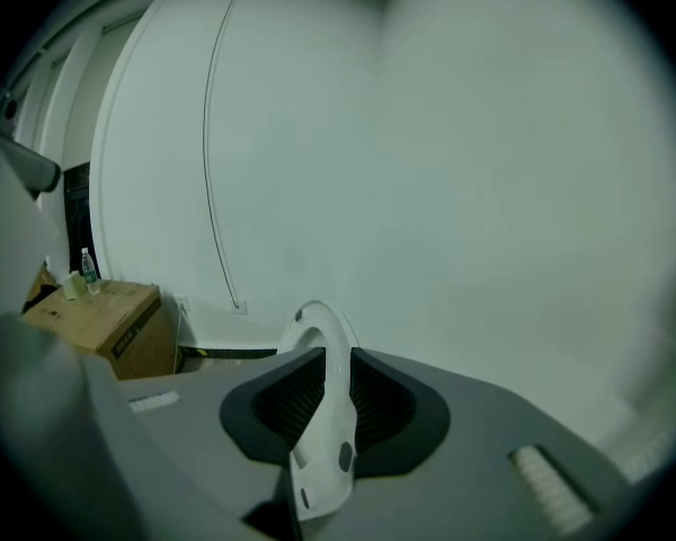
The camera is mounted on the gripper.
The depth at pixel (214, 344) is 89.6 cm.
The range from the camera to pixel (450, 237) is 34.3 cm.
Going straight from pixel (287, 114) to pixel (219, 320) covers 112.2 cm.
In camera coordinates, pixel (383, 112) has a depth of 55.9 cm.
